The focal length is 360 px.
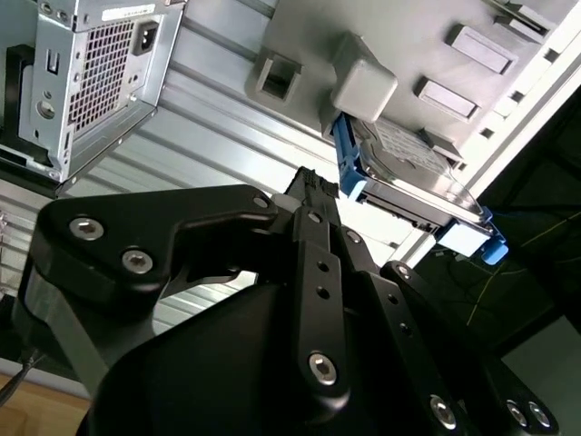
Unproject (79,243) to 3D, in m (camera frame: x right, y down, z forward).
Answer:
(-0.040, 0.005, 0.068)

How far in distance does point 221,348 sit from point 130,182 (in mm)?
383

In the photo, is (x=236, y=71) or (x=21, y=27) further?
(x=236, y=71)

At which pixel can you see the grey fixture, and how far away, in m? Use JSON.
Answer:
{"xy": [300, 27], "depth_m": 0.306}

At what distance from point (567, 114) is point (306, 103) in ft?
3.815

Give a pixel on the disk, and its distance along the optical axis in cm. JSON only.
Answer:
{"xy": [408, 173], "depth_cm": 23.9}

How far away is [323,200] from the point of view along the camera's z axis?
0.148m

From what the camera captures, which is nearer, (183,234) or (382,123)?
(183,234)

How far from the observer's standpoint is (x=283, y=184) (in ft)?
1.308

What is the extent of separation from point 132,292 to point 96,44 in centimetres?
21.3

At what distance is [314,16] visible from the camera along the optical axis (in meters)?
0.301

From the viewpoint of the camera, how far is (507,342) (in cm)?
169.6

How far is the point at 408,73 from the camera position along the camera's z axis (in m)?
0.318

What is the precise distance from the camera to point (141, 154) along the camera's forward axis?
15.20 inches

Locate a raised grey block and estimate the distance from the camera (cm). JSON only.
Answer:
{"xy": [363, 82], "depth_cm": 19.5}

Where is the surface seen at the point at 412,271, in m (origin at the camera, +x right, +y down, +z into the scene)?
(0.042, 0.019, 0.122)

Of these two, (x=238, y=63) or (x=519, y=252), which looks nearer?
(x=238, y=63)

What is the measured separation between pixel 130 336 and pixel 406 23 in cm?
32.1

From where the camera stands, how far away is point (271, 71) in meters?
0.309

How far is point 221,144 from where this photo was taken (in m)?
0.376
